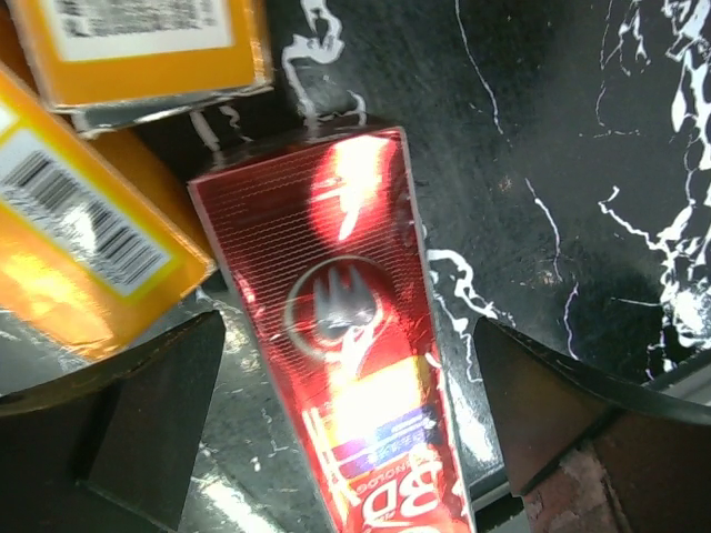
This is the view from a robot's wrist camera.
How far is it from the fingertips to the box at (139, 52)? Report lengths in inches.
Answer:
3.9 inches.
